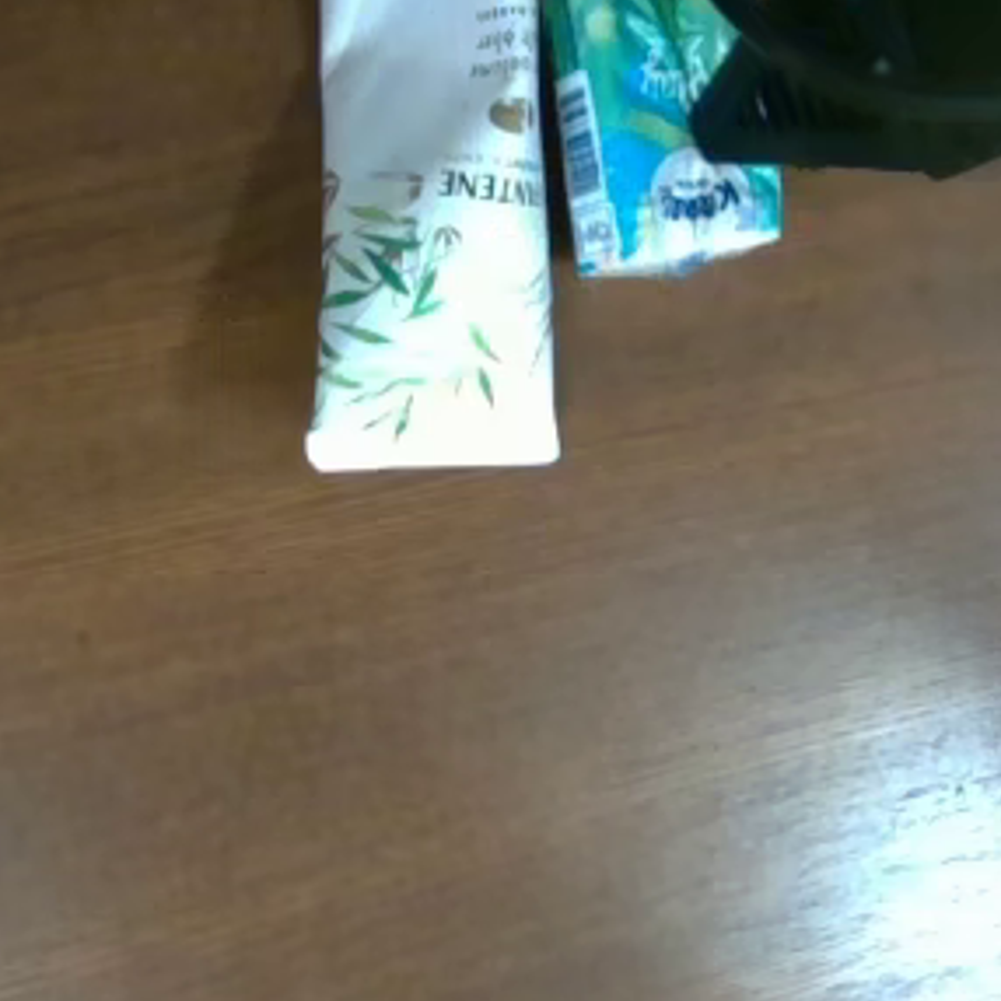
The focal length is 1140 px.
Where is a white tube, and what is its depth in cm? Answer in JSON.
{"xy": [432, 239], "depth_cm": 26.2}
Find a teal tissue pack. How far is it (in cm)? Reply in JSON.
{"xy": [673, 211], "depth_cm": 28.6}
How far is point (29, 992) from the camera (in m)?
0.299
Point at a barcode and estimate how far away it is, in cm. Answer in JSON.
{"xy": [579, 124], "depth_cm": 28.0}
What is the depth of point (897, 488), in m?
0.340
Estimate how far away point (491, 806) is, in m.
0.322
